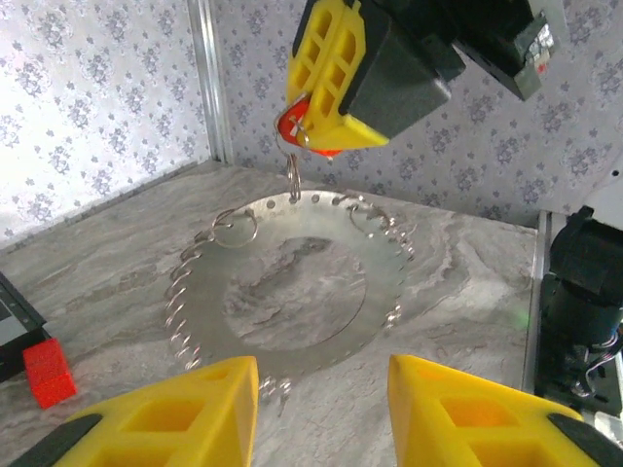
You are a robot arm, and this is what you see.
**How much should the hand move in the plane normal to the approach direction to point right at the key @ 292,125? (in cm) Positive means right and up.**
-1.3, 4.2

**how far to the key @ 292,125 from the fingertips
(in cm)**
11.6

